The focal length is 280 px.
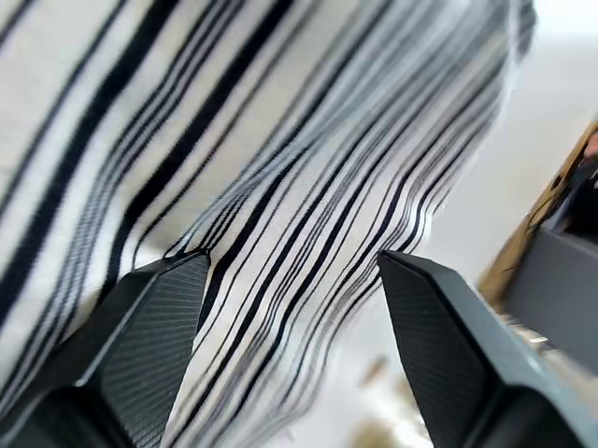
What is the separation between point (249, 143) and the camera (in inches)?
3.30

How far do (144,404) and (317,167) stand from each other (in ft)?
0.28

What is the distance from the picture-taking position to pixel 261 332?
13.1 cm

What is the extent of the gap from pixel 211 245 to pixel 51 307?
46 millimetres

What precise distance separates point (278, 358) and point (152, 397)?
0.273 ft

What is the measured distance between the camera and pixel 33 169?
2.44 inches

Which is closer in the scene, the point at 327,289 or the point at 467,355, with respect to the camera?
the point at 467,355

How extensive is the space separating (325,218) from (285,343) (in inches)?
2.66

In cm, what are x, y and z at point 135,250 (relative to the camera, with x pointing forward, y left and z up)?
(8.5, 4.9, -0.3)

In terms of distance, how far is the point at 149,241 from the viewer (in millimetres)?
86

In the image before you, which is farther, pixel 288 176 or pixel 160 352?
pixel 288 176

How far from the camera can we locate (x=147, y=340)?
0.06 metres

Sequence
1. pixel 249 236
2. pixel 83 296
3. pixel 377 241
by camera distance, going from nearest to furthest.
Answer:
pixel 83 296, pixel 249 236, pixel 377 241

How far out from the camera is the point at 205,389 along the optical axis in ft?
0.41

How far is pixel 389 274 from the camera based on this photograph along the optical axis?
0.09 m

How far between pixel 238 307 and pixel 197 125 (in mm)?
73

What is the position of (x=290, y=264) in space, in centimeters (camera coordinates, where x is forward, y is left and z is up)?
(12.1, 0.3, -1.1)

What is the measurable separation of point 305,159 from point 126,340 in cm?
7.3

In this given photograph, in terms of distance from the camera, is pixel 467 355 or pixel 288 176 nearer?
pixel 467 355

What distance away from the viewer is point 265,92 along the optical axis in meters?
0.08

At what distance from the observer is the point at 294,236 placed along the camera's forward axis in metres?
0.11

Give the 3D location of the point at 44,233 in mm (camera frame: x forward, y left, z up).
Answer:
(67, 60, 1)

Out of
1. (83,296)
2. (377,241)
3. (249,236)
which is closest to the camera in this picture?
(83,296)
